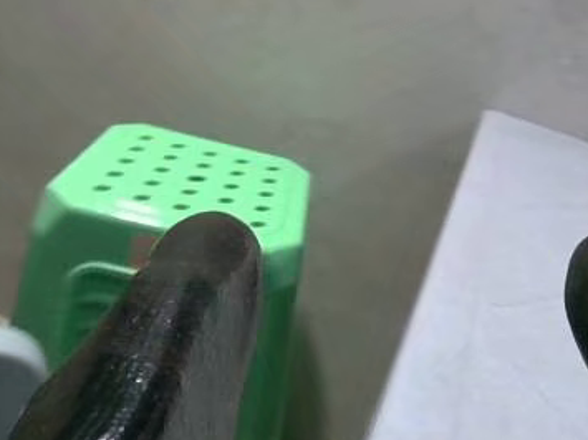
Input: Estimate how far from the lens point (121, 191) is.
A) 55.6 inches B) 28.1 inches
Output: B
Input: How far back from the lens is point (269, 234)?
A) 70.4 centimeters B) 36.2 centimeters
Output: A
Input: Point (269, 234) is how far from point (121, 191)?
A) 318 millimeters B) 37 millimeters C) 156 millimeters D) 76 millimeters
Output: C
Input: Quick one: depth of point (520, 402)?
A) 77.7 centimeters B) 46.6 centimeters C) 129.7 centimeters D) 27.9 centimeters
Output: D
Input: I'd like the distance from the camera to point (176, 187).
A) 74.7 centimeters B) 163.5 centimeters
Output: A
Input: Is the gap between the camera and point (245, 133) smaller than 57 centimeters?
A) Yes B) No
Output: B
